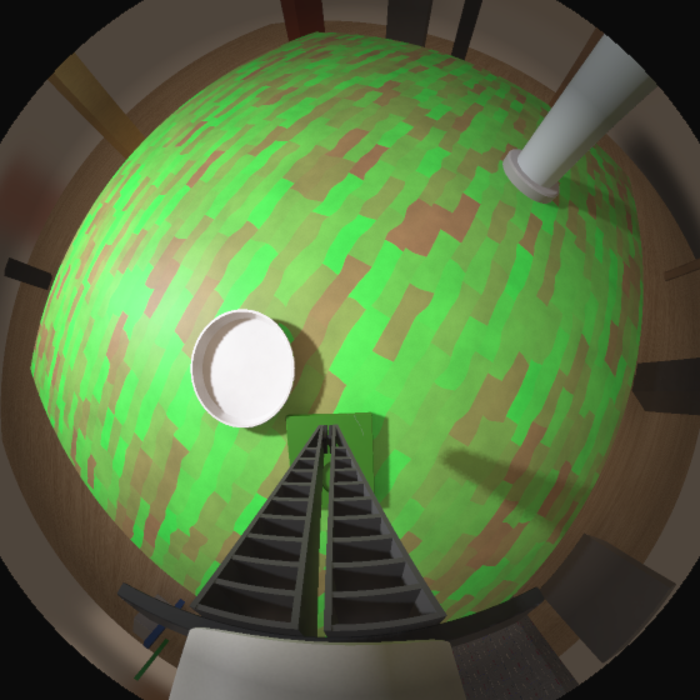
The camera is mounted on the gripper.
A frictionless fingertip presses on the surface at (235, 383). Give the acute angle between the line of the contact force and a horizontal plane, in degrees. 90°
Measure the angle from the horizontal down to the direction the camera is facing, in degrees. 85°
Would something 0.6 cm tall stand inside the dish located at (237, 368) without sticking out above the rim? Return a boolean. True
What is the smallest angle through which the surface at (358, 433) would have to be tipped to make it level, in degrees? 0°
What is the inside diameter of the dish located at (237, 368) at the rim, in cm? 9.9 cm
